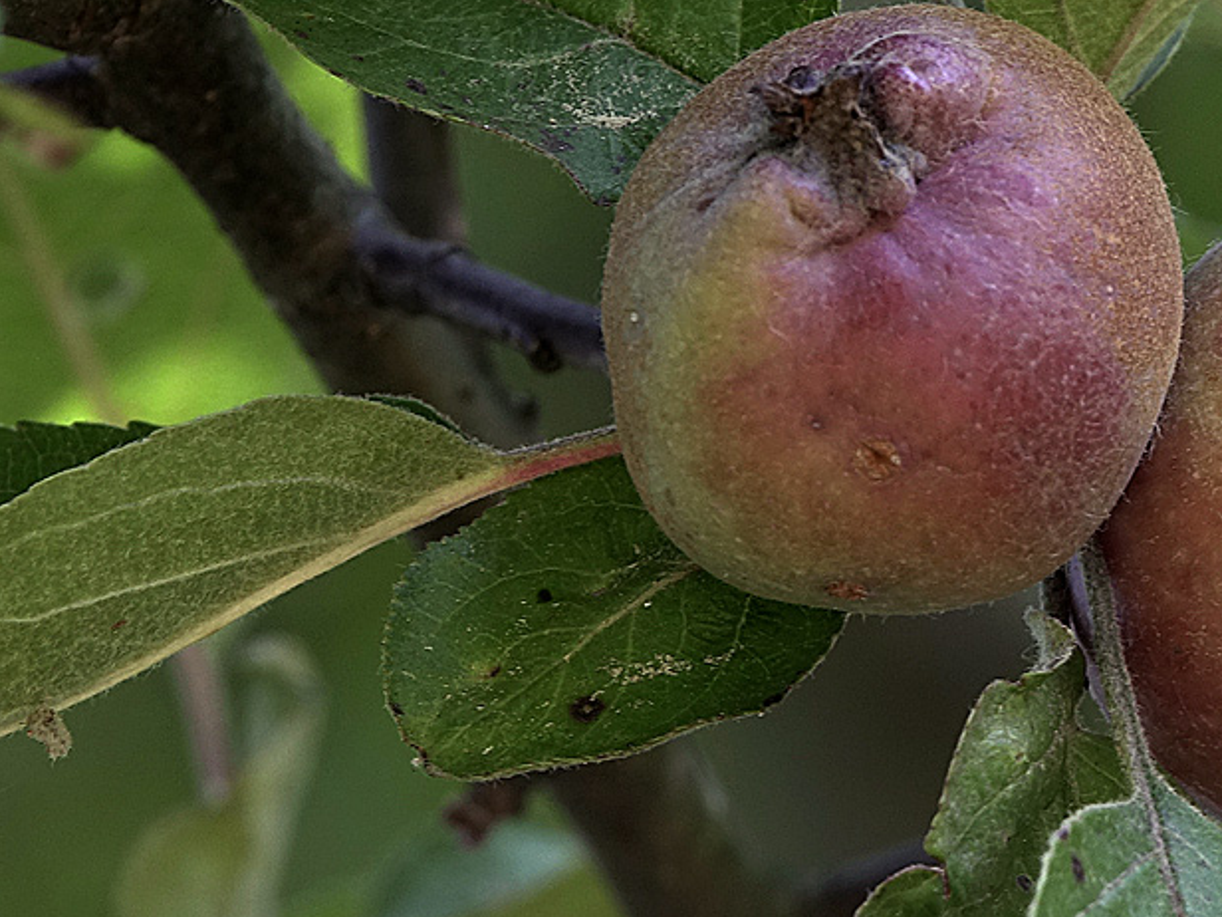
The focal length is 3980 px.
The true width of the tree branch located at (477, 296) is 0.6 centimeters.
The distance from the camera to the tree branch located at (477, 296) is 34.8 centimeters.
